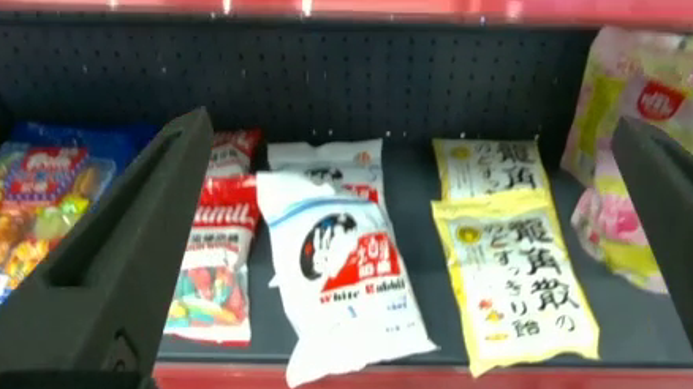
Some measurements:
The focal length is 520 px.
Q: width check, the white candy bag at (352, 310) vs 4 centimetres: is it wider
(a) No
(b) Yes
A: (b) Yes
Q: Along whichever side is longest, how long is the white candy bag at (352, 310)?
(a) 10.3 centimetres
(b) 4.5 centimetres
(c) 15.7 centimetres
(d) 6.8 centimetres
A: (c) 15.7 centimetres
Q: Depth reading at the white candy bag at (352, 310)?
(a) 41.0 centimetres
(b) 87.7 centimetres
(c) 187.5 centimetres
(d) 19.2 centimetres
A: (a) 41.0 centimetres
